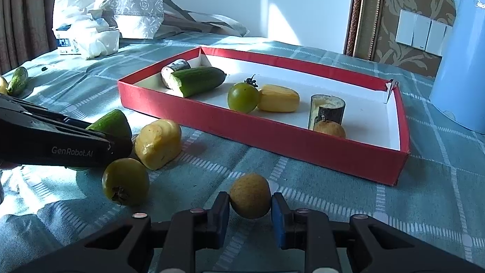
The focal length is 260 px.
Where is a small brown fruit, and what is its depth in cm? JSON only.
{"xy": [251, 195], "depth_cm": 13.4}
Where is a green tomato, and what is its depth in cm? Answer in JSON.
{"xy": [243, 98], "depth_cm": 26.7}
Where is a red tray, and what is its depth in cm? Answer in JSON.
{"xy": [374, 151], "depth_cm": 18.8}
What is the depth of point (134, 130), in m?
0.257
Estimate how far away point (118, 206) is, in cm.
16.9
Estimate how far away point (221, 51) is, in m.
0.410
